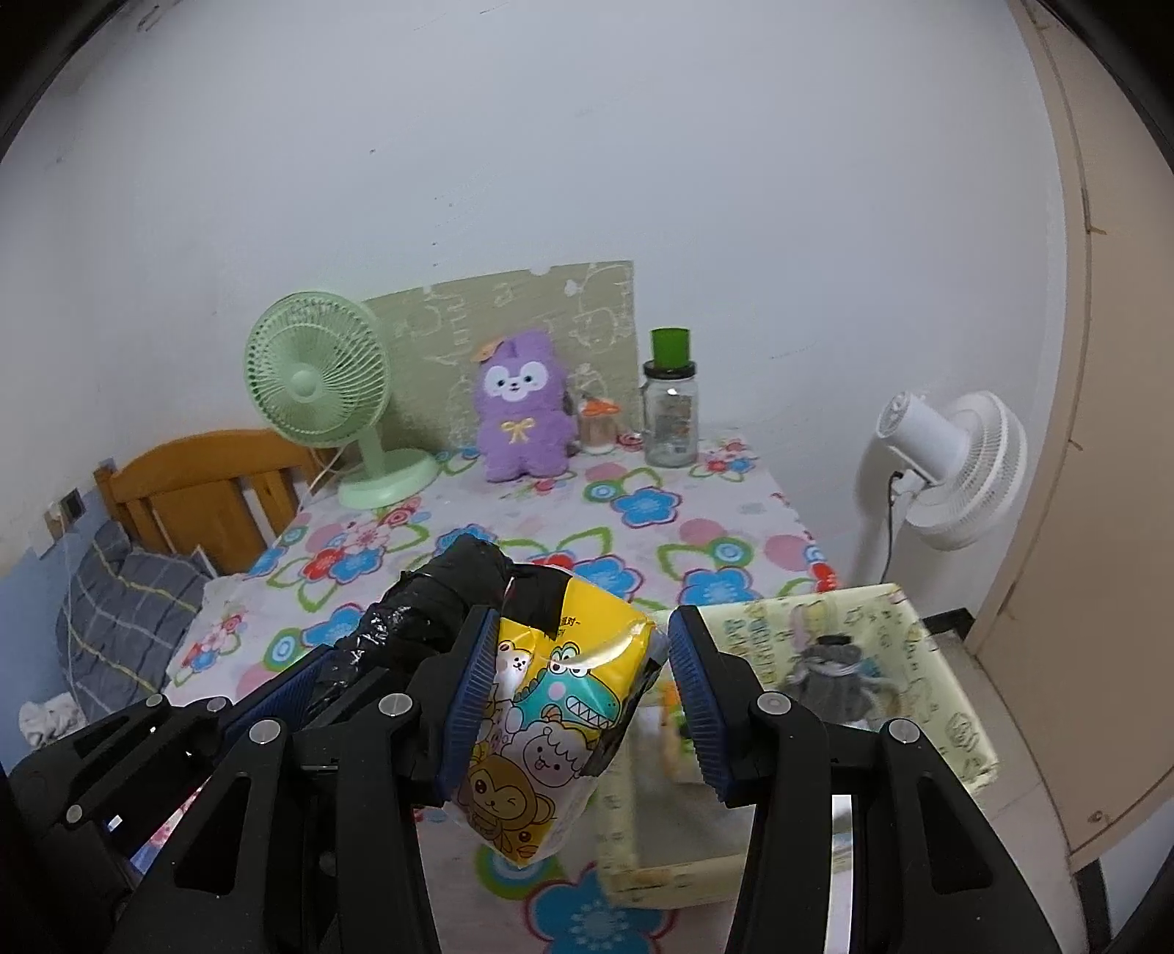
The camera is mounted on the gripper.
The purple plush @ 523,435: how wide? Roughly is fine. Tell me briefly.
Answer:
Just about 126 millimeters.
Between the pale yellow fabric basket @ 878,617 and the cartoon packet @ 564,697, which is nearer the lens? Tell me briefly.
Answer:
Looks like the cartoon packet.
